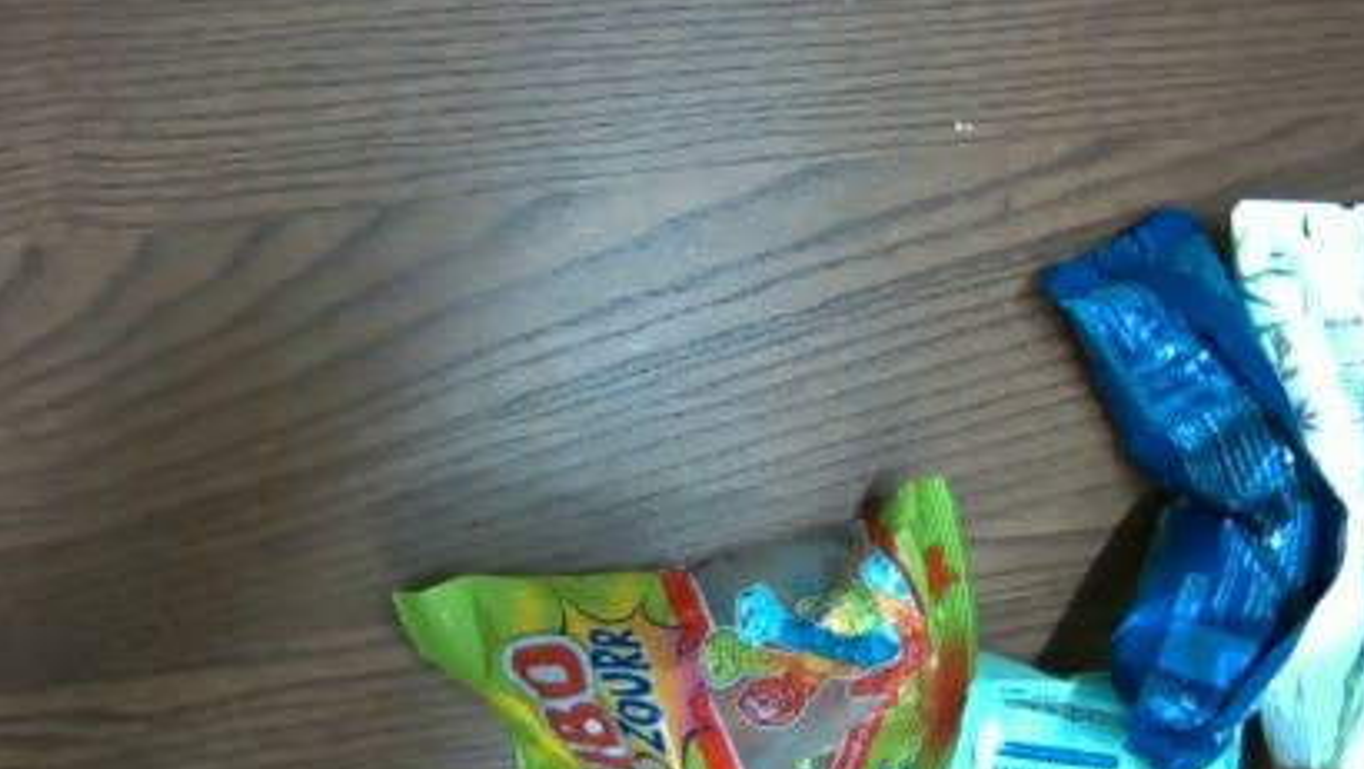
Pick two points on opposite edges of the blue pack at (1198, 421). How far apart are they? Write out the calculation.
Physical size ≈ 15.8 cm
Endpoints: (1162, 210), (1248, 712)
Apparent size = √((1248 - 1162)² + (712 - 210)²) = 509 px
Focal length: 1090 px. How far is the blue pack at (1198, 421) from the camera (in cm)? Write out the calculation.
Distance = focal length · physical size / apparent size = 1090 · 15.8 / 509 = 33.8 cm
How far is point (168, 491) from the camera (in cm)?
30.8
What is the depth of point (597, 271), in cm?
32.4
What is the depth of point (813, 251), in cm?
33.6
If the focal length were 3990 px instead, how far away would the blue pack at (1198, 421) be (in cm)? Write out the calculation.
Distance = focal length · physical size / apparent size = 3990 · 15.8 / 509 = 123.9 cm
